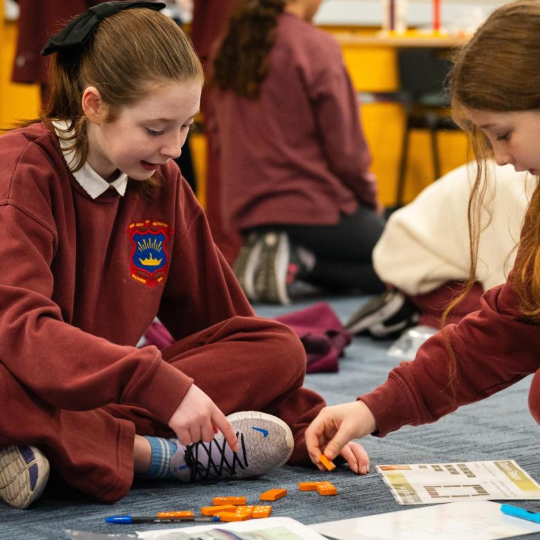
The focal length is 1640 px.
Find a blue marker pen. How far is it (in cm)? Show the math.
Position in the image: (160, 519)
Opposite edges: (104, 519), (219, 519)
Apparent span = 219 - 104 = 115 px
Physical span: about 15.7 cm
Depth = focal length * physical span / apparent span = 1640 * 15.7 / 115 = 223.9 cm
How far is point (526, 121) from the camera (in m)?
2.218
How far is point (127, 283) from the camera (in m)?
2.532
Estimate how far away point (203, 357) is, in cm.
254.1
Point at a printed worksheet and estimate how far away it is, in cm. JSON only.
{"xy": [461, 482], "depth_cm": 242.9}
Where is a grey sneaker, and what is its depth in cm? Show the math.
Position in the image: (248, 455)
Opposite edges: (172, 473), (291, 432)
Apparent span = sqrt((291 - 172)^2 + (473 - 432)^2) = 126 px
Physical span: about 18.8 cm
Depth = focal length * physical span / apparent span = 1640 * 18.8 / 126 = 244.7 cm
